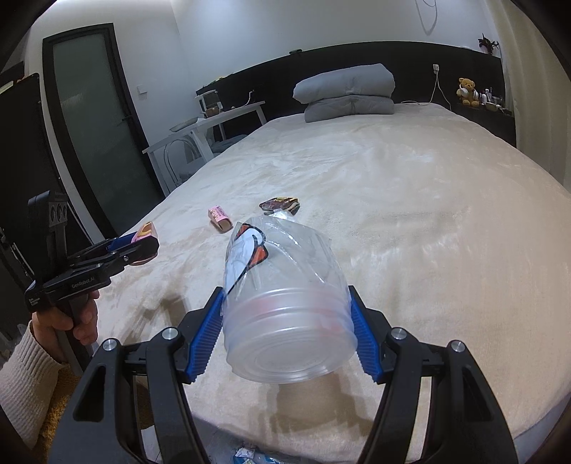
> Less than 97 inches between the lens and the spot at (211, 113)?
yes
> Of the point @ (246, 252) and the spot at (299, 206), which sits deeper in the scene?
the spot at (299, 206)
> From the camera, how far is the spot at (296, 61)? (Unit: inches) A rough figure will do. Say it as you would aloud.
fifty-six inches
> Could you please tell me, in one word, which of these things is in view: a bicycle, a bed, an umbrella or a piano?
Bed
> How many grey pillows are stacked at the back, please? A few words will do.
Two grey pillows
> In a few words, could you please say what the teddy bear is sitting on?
The dark headboard ledge
